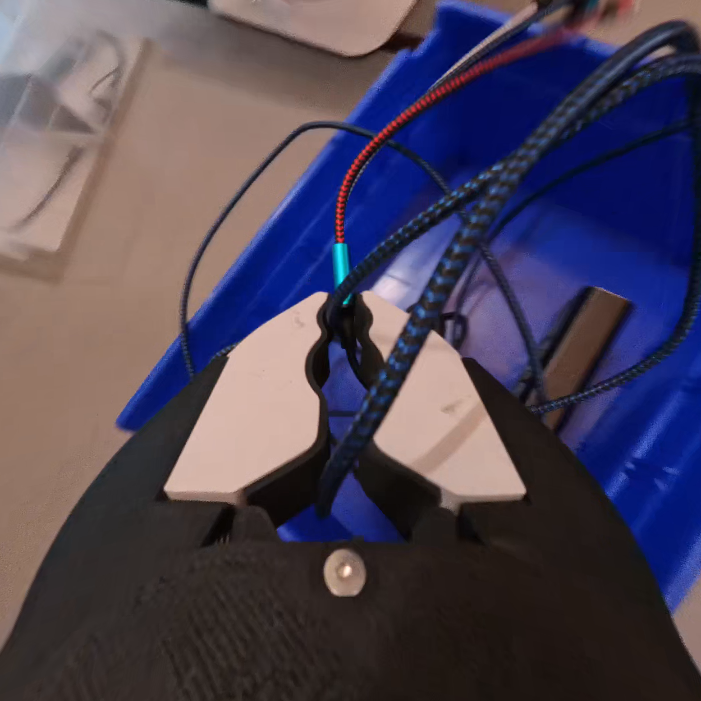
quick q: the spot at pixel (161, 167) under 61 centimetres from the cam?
yep
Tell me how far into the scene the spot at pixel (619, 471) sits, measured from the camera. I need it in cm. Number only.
17.7
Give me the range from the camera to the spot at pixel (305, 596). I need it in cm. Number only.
5.1
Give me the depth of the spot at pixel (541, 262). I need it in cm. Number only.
24.3
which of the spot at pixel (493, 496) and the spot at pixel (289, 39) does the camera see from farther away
spot at pixel (289, 39)
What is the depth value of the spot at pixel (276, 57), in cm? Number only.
32.8
